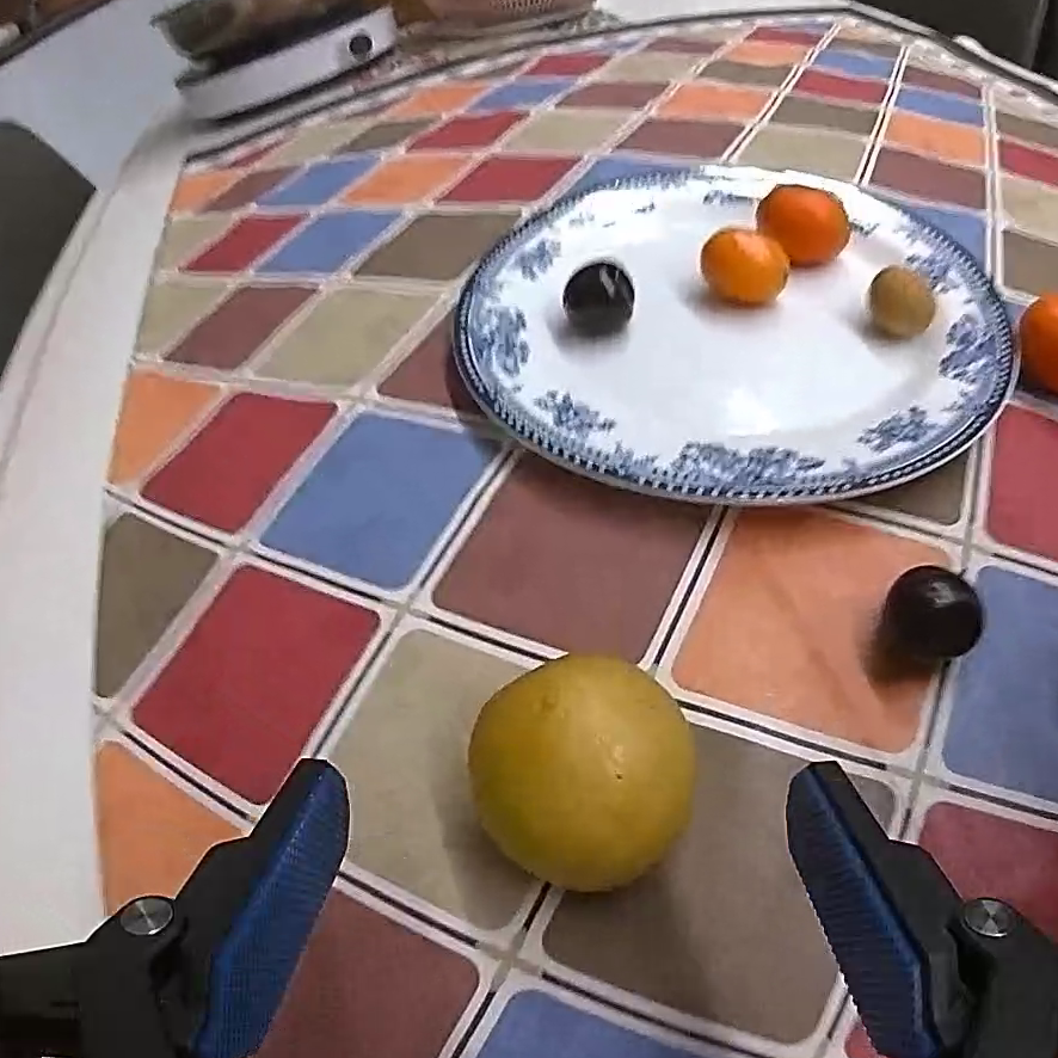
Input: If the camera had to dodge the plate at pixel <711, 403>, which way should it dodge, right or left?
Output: Left
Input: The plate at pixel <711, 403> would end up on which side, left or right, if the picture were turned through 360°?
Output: Right
